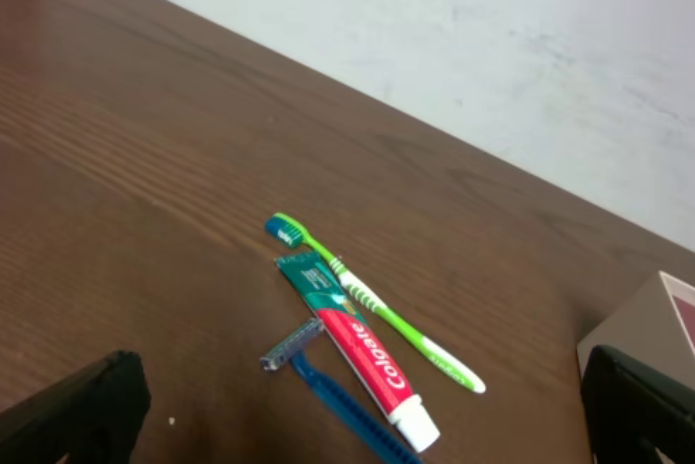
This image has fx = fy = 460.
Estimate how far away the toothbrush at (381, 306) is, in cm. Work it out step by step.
Physical span ≈ 18.4 cm
Endpoints: (271, 217), (484, 388)
Span in the image = √((484 − 271)² + (388 − 217)²) = 273 px
Depth = focal length × physical span ÷ span in the image = 460 × 18.4 ÷ 273 = 31.0 cm
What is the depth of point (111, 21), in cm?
49.2
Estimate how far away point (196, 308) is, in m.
0.266
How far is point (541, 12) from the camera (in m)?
0.499
